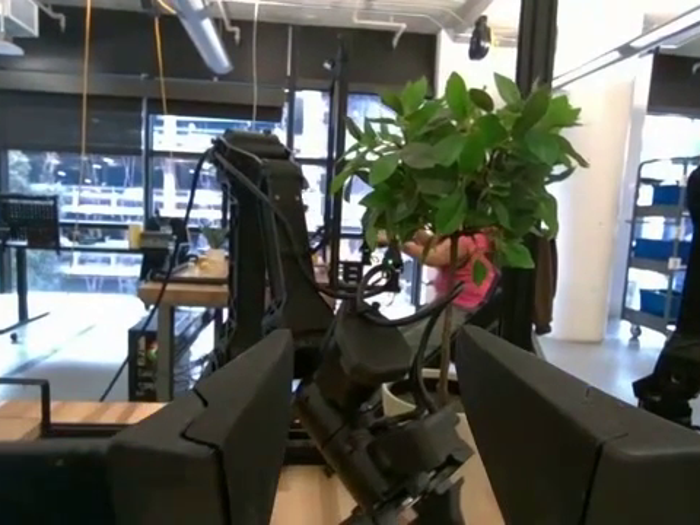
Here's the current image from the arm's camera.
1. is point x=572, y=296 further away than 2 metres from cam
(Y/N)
Y
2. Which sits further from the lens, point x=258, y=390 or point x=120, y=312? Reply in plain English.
From the camera's viewpoint, the farther of point x=120, y=312 and point x=258, y=390 is point x=120, y=312.
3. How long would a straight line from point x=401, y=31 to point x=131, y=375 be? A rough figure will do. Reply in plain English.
Point x=131, y=375 lies at a distance from point x=401, y=31 of about 3.7 metres.
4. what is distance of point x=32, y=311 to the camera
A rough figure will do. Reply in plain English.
The camera is separated from point x=32, y=311 by 3.9 metres.
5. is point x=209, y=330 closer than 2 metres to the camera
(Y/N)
N
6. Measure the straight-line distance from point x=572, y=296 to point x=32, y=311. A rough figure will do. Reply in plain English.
The segment joining point x=572, y=296 and point x=32, y=311 has a length of 4.6 metres.
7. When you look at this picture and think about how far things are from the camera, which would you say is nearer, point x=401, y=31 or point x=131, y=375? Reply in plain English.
When point x=401, y=31 and point x=131, y=375 are compared by distance to the camera, the closer is point x=131, y=375.
